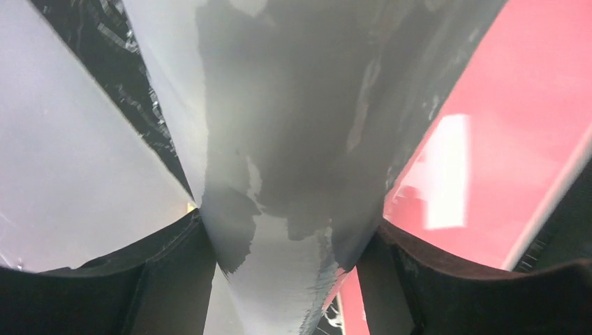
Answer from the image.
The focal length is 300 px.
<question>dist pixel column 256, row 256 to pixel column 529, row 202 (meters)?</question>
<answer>0.185 m</answer>
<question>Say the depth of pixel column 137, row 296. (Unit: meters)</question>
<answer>0.067 m</answer>
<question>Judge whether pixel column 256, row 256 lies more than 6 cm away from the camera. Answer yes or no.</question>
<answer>Yes</answer>
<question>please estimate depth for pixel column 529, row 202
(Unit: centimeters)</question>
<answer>18.5 cm</answer>
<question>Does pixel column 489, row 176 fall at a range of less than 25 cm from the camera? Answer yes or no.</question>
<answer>Yes</answer>
